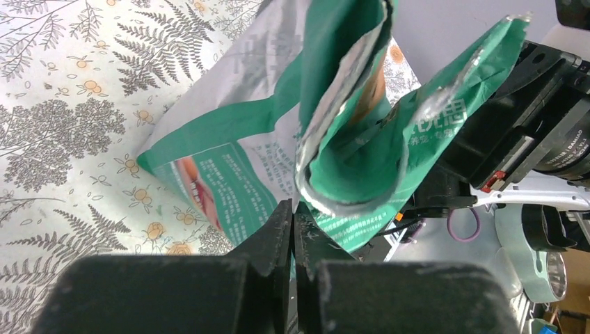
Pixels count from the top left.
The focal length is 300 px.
Is the distance from the camera to the spot at pixel x=142, y=180 greater than the distance to the spot at pixel x=145, y=311? Yes or no?
Yes
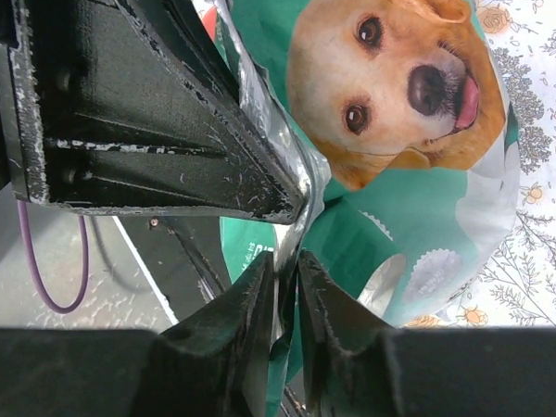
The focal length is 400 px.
Is the distance from the camera to the spot at pixel x=544, y=276 greater than the distance to the spot at pixel x=15, y=148? Yes or no?
Yes
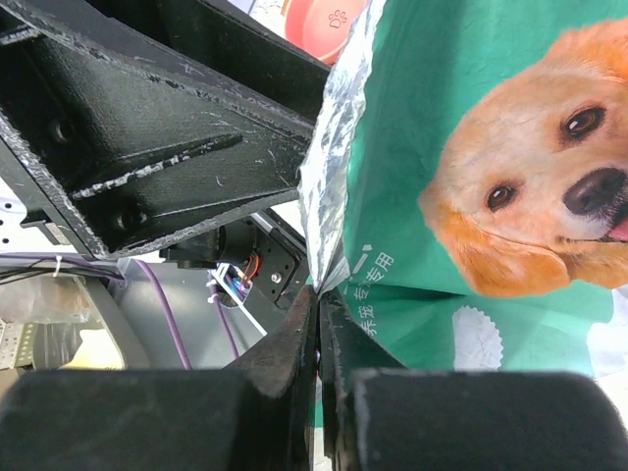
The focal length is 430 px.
Is the distance from the camera to the spot at pixel x=178, y=315 greater than the distance to the spot at pixel x=158, y=58? Yes or no?
Yes
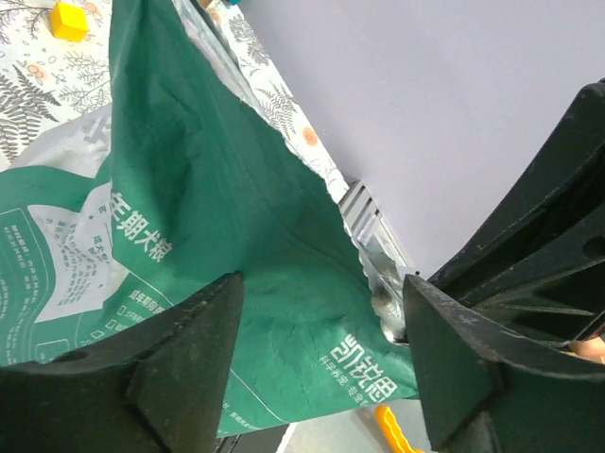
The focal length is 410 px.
Is the distance from the camera to the spot at pixel x=178, y=170 greater than the distance to the spot at pixel x=526, y=214? Yes or no?
No
